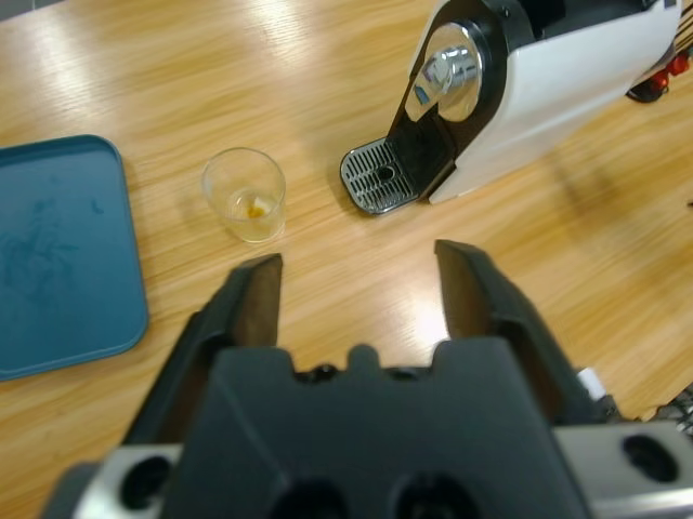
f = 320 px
Checking the surface at (547, 303) against the surface at (62, 181), the one with less depth is the surface at (62, 181).
The teal tray near (60, 261) and the surface at (69, 424) sit about 16.3 centimeters from each other.
Of the surface at (69, 424) and the surface at (656, 355), the one in front from the camera's view is the surface at (69, 424).
In camera coordinates, the surface at (478, 123) has a depth of 25.0 centimeters.
Looking through the camera, the surface at (267, 167) is about 31.3 centimeters away.
The teal tray near (60, 261) sits 32.5 centimeters from the camera.
